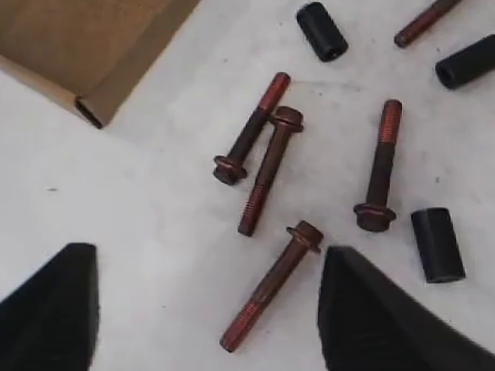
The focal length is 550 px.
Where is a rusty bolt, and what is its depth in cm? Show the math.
Pixel: (306, 237)
Opposite edges: (235, 350), (312, 224)
Size in pixels = sqrt((312 - 235)**2 + (350 - 224)**2) = 148 px
Real size ~ 7.2 cm
Depth = focal length * real size / size in pixels = 550 * 7.2 / 148 = 26.8 cm
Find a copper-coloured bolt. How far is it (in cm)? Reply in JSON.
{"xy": [374, 217], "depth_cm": 26.7}
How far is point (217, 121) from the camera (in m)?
0.321
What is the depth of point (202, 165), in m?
0.312
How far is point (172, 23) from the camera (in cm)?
33.9
